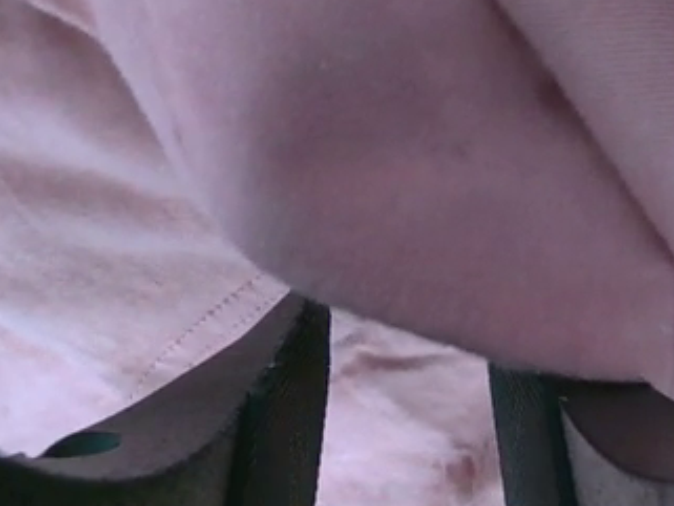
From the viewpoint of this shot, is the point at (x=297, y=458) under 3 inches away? no
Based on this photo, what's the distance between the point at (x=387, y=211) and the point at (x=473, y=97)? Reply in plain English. They're about 0.7 inches apart.
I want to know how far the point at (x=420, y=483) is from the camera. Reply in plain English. It's roughly 7.1 inches from the lens.
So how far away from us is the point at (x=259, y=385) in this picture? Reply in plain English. The depth is 3.9 inches.
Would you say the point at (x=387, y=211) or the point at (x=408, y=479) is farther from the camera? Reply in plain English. The point at (x=408, y=479) is farther.
